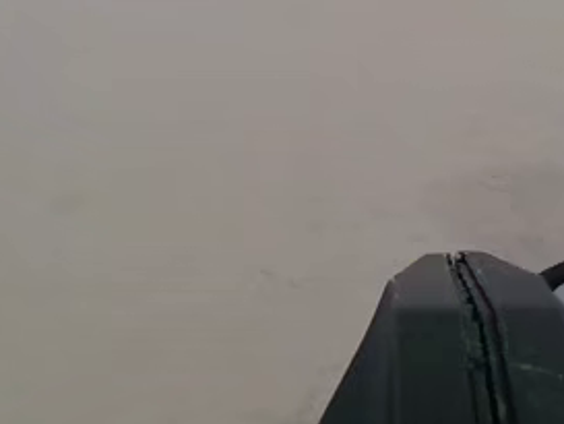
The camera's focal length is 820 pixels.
Prompt: Distance, the point at (339, 149) to the point at (220, 408) (centimeters)?
Response: roughly 12.9 centimeters

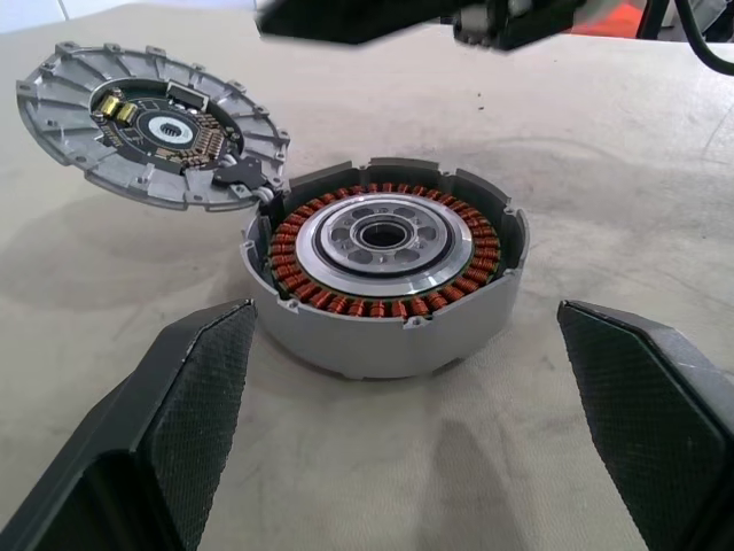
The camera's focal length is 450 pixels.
Prompt: Distance, the point at (489, 106) to the point at (651, 339) (centimeters)?
Response: roughly 27.0 centimeters

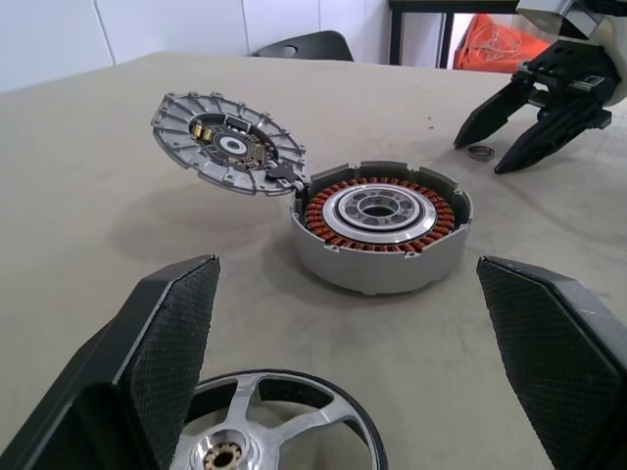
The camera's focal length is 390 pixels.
Prompt: Distance, the point at (294, 342) to the point at (104, 243) (centimeters)?
Response: roughly 13.8 centimeters

